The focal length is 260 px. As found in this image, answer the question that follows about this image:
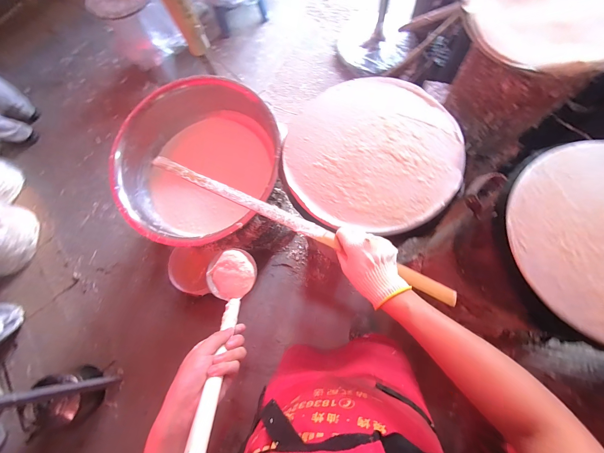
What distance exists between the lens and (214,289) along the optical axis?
0.491 meters

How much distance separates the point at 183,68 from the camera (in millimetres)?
1663

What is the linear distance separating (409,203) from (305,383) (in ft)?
1.280

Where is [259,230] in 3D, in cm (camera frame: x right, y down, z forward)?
(-13.8, 1.2, 84.5)

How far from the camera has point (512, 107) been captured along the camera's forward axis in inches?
27.46

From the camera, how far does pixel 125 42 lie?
62.05 inches

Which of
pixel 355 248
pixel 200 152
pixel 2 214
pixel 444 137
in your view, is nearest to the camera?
pixel 355 248

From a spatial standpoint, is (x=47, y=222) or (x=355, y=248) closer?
(x=355, y=248)

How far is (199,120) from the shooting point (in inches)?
35.08

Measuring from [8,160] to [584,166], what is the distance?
257.8cm

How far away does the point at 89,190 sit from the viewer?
5.014 ft

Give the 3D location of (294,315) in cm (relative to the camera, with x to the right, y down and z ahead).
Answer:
(-3.7, 43.6, 127.4)

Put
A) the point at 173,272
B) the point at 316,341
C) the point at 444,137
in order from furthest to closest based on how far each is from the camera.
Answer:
the point at 316,341
the point at 173,272
the point at 444,137

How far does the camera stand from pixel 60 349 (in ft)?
4.237

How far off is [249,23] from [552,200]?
2.079 m

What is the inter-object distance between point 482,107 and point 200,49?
3.001ft

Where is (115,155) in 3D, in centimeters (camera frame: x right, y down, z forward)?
(-56.8, -21.5, 79.6)

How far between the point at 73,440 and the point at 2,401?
0.559 metres

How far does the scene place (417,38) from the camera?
1568 millimetres

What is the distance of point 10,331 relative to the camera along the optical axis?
1.260m

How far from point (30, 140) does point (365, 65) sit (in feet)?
7.039

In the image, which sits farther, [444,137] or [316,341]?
[316,341]

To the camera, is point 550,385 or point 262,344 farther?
point 262,344
